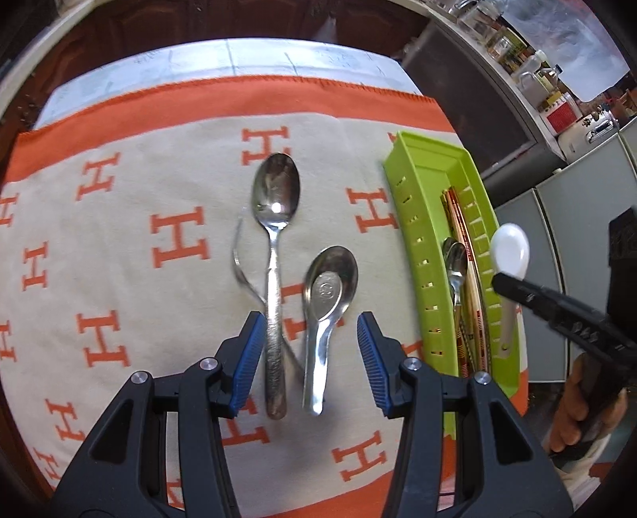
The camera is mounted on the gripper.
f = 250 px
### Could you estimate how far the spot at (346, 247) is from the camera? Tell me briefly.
Roughly 20.3 cm.

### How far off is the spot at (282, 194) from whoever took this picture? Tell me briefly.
Approximately 18.6 cm.

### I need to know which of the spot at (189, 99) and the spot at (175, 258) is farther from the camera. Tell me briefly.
The spot at (189, 99), it's more distant.

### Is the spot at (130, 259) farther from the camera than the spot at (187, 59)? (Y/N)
N

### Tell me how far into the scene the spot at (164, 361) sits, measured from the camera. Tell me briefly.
13.9 cm.

